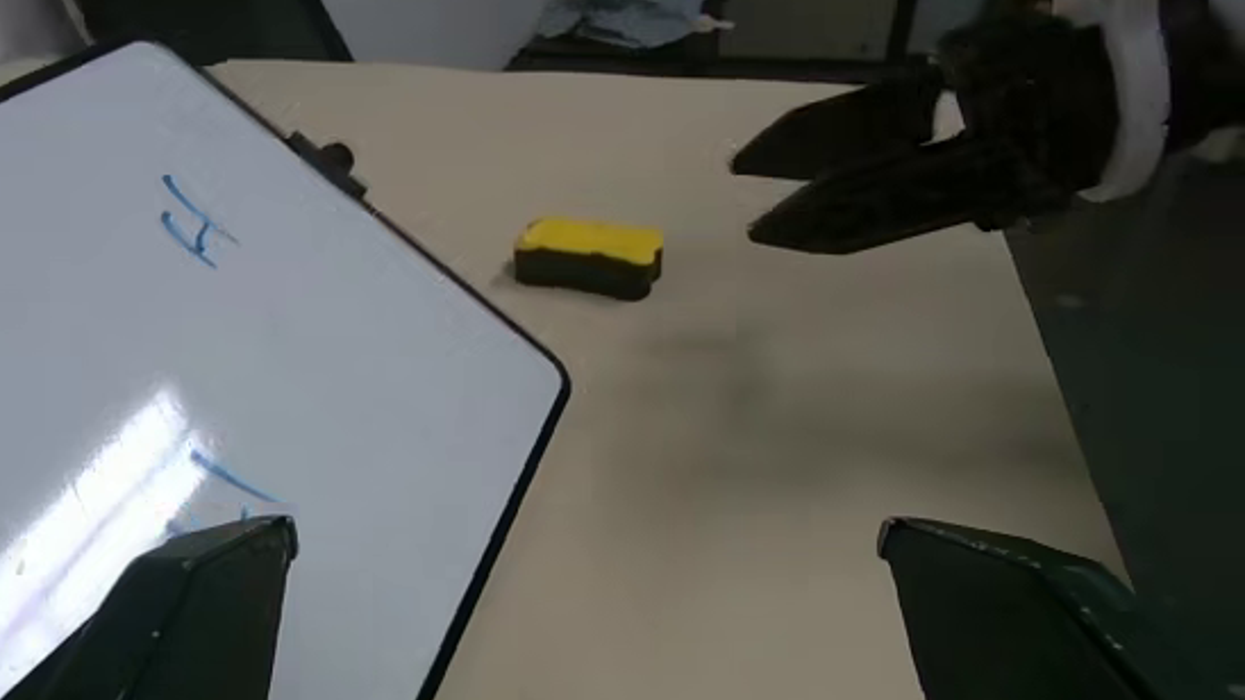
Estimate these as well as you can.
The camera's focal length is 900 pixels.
<question>What would a ruler say the eraser is, lengthwise in centimetres? Reply in plain English.</question>
<answer>close to 7.1 cm</answer>
<question>What's the depth of the board in this frame in centimetres? Reply in plain English.</question>
<answer>Looks like 22.3 cm.</answer>
